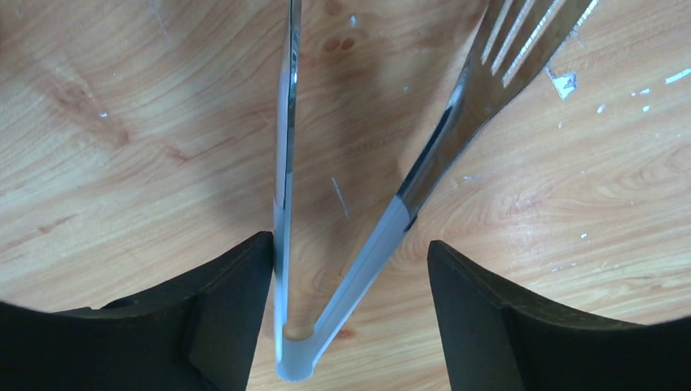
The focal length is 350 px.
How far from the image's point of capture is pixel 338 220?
6.25 inches

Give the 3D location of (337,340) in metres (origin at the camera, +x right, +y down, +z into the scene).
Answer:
(-0.009, 0.088, 0.219)

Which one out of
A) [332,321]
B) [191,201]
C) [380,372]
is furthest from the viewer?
[380,372]

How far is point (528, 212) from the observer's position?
0.533 feet

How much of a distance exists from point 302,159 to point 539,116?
0.09 meters

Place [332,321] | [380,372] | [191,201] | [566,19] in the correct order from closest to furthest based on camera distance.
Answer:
[566,19] < [191,201] < [332,321] < [380,372]

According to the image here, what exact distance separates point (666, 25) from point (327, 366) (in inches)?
9.59

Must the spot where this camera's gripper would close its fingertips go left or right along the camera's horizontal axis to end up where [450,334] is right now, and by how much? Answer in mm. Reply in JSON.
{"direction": "right", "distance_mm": 32}

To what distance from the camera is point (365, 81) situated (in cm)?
12.1

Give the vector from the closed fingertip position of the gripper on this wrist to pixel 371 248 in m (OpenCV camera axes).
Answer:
(0.009, 0.004, 0.010)

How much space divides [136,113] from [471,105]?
0.12m

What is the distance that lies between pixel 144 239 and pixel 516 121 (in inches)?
6.54

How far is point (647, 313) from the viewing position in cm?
22.1

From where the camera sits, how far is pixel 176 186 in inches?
5.61

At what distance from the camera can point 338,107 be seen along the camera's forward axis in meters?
0.13

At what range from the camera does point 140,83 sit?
116mm

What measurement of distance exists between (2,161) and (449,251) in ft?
0.55

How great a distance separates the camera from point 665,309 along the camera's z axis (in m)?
0.22

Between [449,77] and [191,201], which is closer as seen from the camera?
[449,77]

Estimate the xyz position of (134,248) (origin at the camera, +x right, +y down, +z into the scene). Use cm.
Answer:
(-10.1, 2.3, 16.2)

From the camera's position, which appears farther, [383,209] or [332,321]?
[332,321]

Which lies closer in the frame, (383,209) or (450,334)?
(450,334)

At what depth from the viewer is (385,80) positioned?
0.397 feet

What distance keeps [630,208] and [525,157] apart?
0.07 meters

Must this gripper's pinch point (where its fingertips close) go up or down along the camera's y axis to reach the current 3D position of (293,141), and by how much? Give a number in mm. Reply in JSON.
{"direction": "up", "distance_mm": 40}

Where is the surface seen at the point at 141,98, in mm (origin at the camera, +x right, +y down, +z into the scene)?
(-72, -34, 120)

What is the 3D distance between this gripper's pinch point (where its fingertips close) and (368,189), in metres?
0.02
